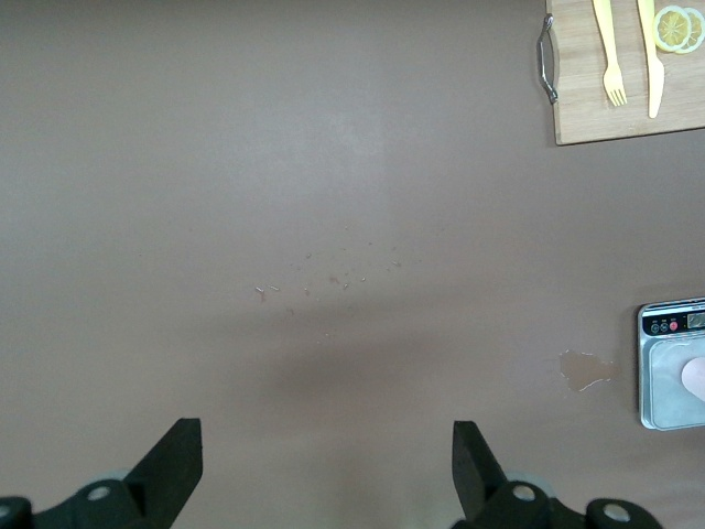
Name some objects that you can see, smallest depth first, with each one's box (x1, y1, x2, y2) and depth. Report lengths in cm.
1. lemon slice: [653, 6, 692, 52]; 59.4 cm
2. wooden knife: [637, 0, 664, 118]; 60.0 cm
3. wooden tray: [546, 0, 705, 144]; 60.5 cm
4. silver digital kitchen scale: [638, 298, 705, 431]; 64.7 cm

